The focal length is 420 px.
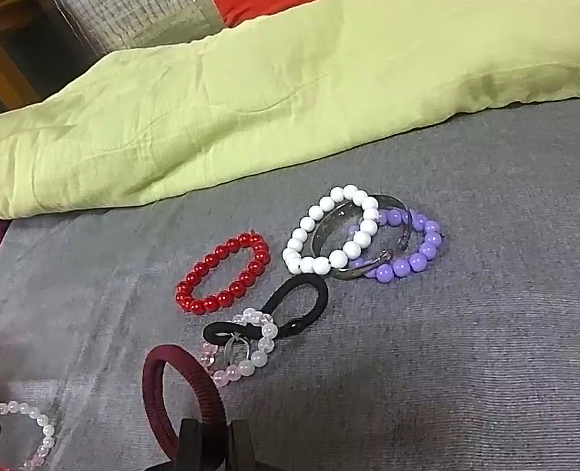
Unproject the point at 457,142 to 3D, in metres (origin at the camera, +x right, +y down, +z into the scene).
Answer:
(0.127, -0.074, 0.291)

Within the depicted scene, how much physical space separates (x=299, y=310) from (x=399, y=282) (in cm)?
5.5

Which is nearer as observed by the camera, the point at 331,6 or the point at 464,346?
the point at 464,346

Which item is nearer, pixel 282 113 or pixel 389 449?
pixel 389 449

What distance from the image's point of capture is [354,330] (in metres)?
0.196

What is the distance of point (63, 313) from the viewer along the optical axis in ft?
1.039

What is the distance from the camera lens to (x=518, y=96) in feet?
0.977

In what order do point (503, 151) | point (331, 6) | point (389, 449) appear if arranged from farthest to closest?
point (331, 6) > point (503, 151) > point (389, 449)

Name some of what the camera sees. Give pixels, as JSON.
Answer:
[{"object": "dark red bangle", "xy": [182, 393]}, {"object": "black hair tie", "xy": [300, 302]}]

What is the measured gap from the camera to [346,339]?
0.193m

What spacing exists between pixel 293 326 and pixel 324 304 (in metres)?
0.019

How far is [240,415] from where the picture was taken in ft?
0.586

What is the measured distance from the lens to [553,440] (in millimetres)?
121

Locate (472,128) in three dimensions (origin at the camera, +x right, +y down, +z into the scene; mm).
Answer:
(145, -89, 301)

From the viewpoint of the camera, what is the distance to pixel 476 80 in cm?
29.2

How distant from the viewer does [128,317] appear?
275mm

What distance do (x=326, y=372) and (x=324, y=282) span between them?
5.8cm

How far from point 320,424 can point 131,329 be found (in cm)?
15.9
